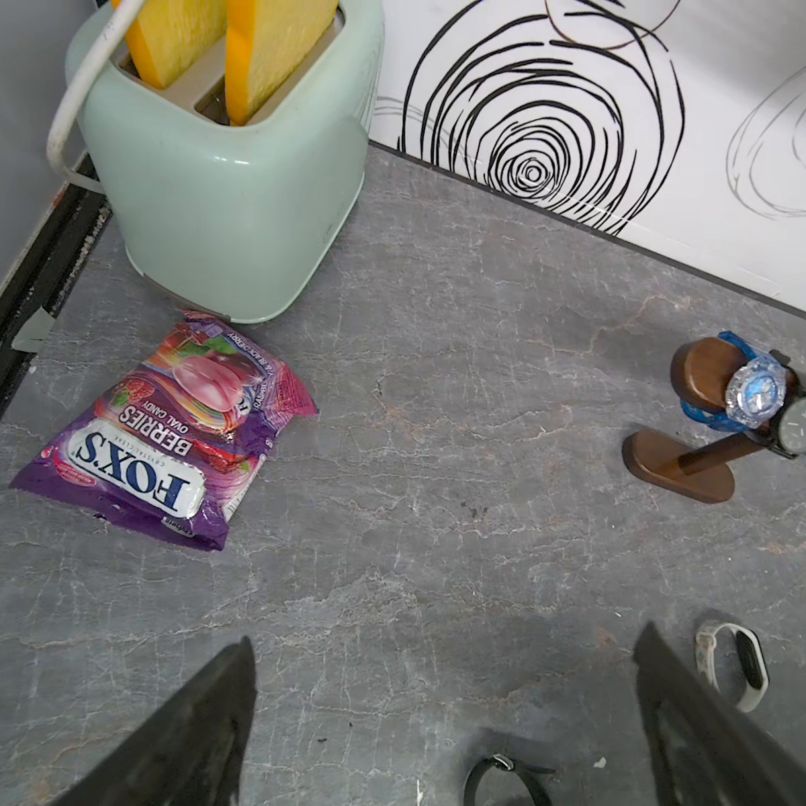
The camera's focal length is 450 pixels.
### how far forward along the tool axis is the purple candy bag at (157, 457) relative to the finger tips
180mm

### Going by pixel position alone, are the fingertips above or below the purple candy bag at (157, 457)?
below

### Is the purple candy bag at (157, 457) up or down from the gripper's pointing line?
down

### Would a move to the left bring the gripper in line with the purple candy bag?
yes

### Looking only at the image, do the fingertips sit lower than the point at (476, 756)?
no

